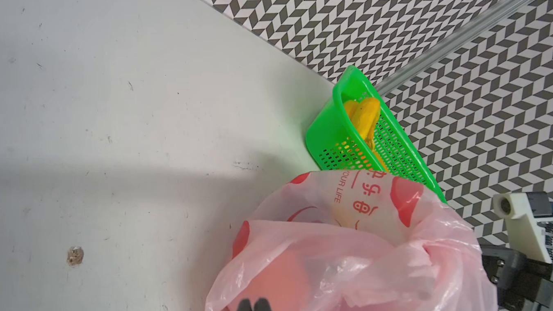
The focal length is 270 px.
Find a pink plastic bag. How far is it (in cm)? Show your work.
Location: (378, 291)
Edges: (218, 275), (485, 275)
Size in pixels = 485 - 218 = 267 px
Physical size ~ 17.0 cm
Depth = focal length * physical size / size in pixels = 270 * 17.0 / 267 = 17.2 cm
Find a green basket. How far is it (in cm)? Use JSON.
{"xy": [337, 148], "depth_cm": 44.4}
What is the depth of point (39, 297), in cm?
16.9
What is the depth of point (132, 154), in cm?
25.7
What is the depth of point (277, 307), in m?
0.17
